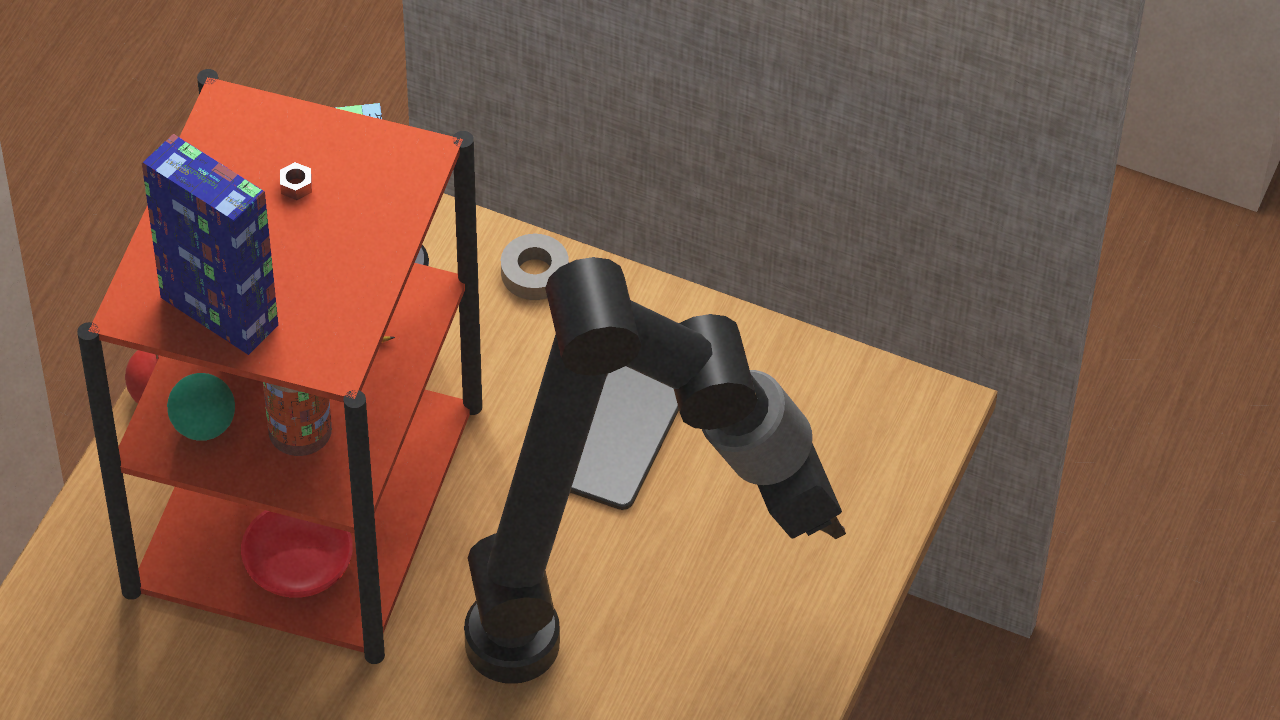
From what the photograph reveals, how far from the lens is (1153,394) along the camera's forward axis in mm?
4736

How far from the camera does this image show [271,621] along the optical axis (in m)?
3.54

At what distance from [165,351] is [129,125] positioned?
1.75 metres

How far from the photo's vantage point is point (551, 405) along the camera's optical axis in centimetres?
322.9

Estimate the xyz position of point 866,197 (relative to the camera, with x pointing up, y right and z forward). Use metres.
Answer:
(0.163, 0.227, 4.037)

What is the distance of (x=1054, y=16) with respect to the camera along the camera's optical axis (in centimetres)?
371.0

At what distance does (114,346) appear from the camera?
4757 millimetres

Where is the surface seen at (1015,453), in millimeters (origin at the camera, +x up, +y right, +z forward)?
(-99, 399, 4271)

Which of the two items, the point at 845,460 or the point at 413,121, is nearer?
the point at 845,460

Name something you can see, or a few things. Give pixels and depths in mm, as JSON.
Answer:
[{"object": "bowl", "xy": [294, 554], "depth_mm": 3579}]

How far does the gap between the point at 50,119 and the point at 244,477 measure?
165.3 cm

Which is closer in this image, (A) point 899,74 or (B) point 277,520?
(B) point 277,520

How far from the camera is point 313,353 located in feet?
10.63

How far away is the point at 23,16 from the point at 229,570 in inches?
65.17

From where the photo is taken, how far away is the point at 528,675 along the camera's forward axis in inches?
138.12

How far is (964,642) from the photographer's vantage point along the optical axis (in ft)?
14.87

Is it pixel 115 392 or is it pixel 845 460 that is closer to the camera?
pixel 845 460

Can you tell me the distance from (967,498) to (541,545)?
1089 millimetres
